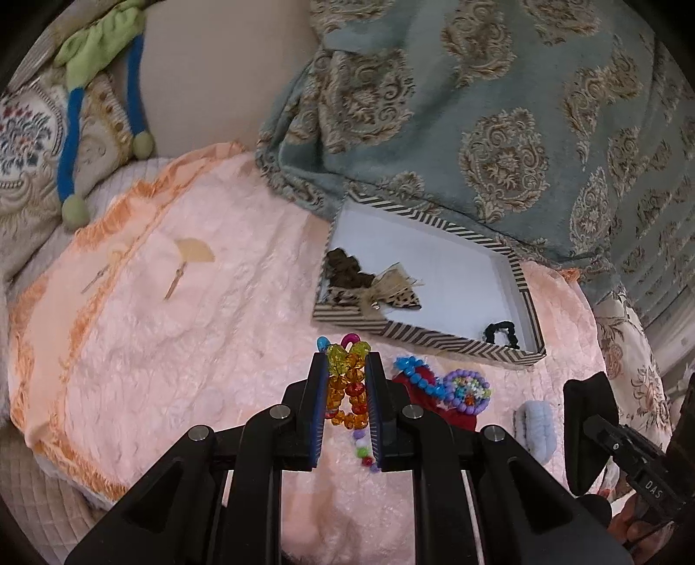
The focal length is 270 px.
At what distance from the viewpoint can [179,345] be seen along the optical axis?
0.227 metres

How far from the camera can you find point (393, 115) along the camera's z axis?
0.381 meters

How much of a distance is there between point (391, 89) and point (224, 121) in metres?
0.364

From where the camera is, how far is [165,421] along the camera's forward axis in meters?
0.176

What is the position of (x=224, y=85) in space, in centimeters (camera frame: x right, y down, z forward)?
(-26.5, -44.3, 40.1)

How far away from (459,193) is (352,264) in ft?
0.918

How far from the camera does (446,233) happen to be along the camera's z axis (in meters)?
0.437

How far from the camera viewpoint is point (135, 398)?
0.175 meters

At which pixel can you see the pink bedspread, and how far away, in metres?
[174, 348], 0.224 metres

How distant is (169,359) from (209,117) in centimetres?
54.0

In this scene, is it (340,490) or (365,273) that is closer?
(340,490)

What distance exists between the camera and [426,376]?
0.255 m

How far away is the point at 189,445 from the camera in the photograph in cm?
5.7

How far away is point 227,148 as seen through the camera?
484mm

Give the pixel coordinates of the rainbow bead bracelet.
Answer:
[345,387]

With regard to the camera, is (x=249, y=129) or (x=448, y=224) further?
(x=249, y=129)

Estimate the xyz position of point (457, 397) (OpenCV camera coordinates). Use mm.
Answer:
(119, 114, 257)

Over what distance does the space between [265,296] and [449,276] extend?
0.271 meters

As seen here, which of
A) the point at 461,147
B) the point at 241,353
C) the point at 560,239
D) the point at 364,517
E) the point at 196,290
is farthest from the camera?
the point at 560,239
